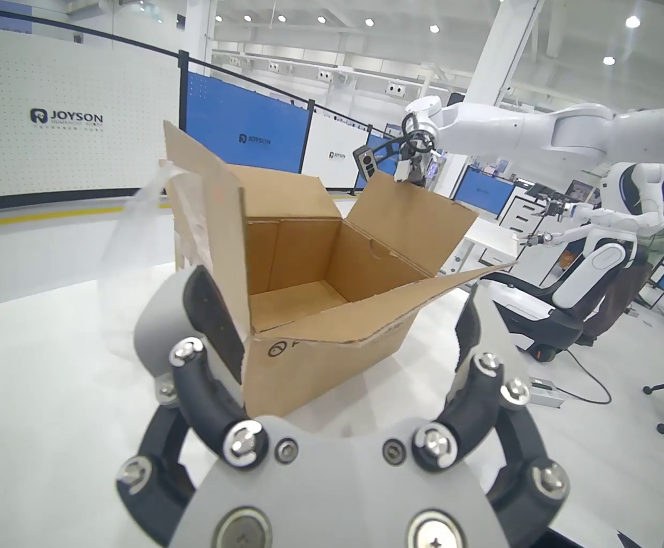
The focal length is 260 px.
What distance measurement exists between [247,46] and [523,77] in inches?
352.66

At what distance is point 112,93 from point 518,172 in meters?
9.453

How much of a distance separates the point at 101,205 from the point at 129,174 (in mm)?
313

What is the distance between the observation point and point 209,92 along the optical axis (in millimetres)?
2076

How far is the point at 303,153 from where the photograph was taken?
3154 mm

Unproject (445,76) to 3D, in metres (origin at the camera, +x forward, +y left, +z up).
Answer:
(7.140, -3.328, 5.873)

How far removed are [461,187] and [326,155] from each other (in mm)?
5181

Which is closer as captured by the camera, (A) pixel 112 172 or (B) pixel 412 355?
(B) pixel 412 355

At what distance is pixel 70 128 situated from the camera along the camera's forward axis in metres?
1.573

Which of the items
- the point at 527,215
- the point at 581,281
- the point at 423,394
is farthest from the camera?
the point at 527,215

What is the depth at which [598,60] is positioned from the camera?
5731mm

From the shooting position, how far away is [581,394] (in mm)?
1484

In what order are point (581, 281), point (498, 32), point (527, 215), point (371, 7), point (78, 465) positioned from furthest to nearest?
point (371, 7), point (498, 32), point (527, 215), point (581, 281), point (78, 465)

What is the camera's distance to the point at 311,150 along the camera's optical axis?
126.48 inches

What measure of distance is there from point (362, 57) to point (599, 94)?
709.8 cm

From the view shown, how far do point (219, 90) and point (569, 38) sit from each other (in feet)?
32.874

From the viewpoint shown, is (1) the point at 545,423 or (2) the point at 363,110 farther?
(2) the point at 363,110

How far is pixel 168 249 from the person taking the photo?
1.701 meters

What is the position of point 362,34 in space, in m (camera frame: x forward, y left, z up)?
(7.862, -0.965, 7.821)

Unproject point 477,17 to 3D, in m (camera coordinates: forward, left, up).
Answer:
(6.446, -4.116, 7.332)

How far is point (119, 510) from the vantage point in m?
0.211

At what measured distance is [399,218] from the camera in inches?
17.46

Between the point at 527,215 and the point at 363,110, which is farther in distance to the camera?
the point at 363,110
